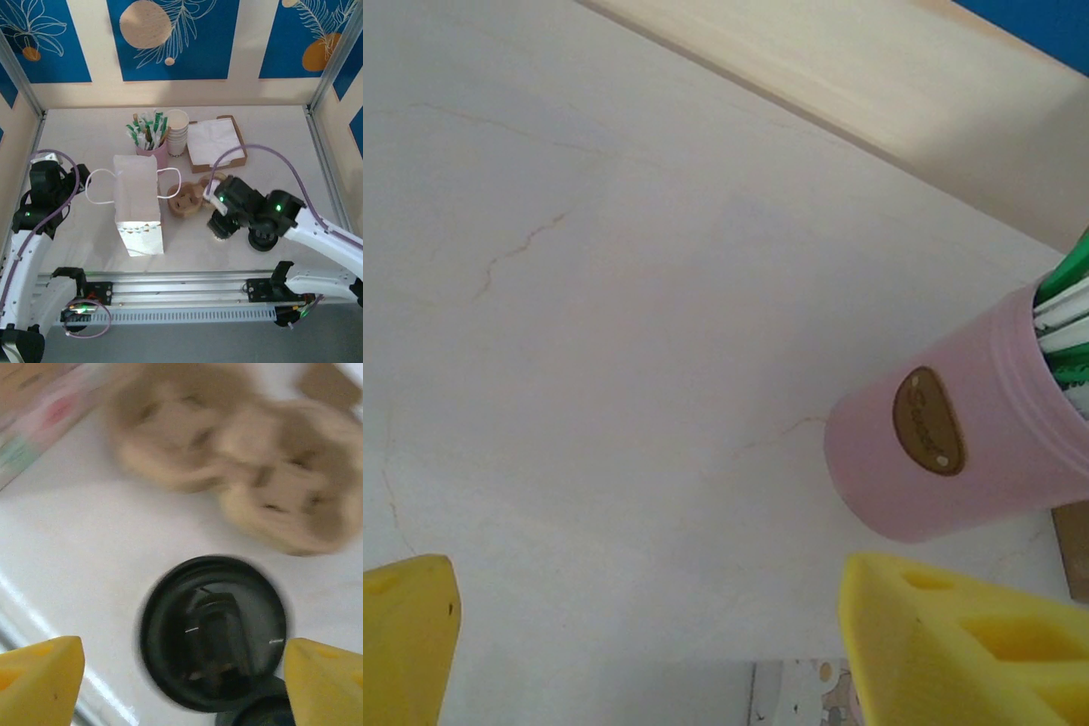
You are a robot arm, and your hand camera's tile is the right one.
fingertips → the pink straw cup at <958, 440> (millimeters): 248
